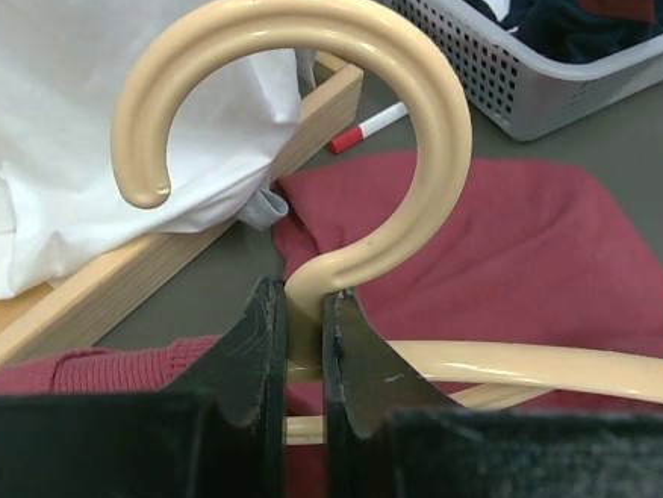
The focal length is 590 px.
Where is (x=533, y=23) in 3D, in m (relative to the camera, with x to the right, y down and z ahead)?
(0.140, -0.157, 0.407)

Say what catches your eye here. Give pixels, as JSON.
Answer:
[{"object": "hanger", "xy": [417, 108]}]

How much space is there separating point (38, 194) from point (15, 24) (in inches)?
5.02

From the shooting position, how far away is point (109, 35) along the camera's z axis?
0.928 feet

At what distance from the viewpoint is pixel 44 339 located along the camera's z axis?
12.39 inches

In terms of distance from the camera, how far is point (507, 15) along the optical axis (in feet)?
1.840

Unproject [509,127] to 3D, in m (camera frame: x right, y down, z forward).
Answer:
(0.147, -0.100, 0.490)

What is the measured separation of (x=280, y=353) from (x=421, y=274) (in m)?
0.302

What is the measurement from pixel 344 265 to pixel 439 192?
0.026 m

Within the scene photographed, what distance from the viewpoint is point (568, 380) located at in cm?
14.4

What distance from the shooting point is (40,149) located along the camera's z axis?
35.6 centimetres

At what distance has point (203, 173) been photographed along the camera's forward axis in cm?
33.4

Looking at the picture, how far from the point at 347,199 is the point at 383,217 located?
0.028 metres

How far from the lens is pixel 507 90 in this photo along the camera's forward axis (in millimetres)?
458

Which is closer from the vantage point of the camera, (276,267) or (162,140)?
(162,140)

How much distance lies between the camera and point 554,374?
0.144m

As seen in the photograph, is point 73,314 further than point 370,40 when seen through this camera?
Yes

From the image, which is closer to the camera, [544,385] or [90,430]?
[90,430]
